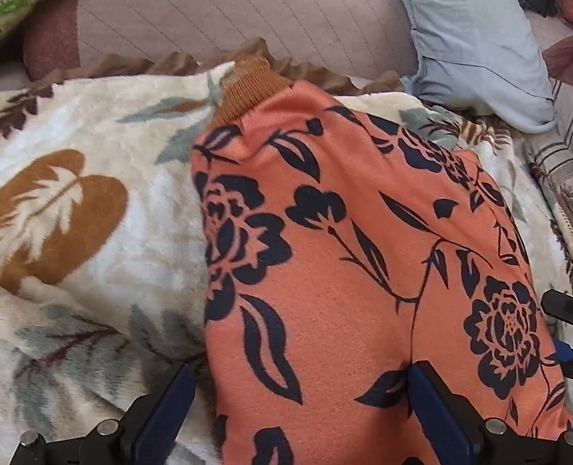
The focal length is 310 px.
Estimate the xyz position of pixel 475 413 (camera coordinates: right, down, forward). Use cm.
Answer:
(5.6, 5.1, 6.5)

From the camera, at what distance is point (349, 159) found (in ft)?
0.484

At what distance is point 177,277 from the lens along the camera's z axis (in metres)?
0.149

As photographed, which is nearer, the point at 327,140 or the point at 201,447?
the point at 201,447

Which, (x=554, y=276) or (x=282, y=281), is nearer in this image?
(x=282, y=281)

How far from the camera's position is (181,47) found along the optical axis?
0.303 metres

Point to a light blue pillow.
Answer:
(464, 22)

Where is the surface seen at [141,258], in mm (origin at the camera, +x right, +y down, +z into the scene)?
(-78, 12, 149)

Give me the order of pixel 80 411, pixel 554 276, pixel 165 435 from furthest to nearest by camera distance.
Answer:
pixel 554 276 > pixel 80 411 > pixel 165 435

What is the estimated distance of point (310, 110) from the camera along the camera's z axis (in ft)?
0.464

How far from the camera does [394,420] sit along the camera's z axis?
0.083 metres

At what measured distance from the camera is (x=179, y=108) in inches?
8.72

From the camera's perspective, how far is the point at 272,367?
0.286 ft

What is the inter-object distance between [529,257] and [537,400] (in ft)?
0.654

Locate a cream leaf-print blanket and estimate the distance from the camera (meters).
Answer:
[52,239], 0.138 meters

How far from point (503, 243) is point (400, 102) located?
17.9cm

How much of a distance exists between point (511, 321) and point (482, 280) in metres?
0.031

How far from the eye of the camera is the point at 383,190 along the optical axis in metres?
0.149

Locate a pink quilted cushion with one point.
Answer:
(226,2)

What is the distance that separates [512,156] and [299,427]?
0.421 metres
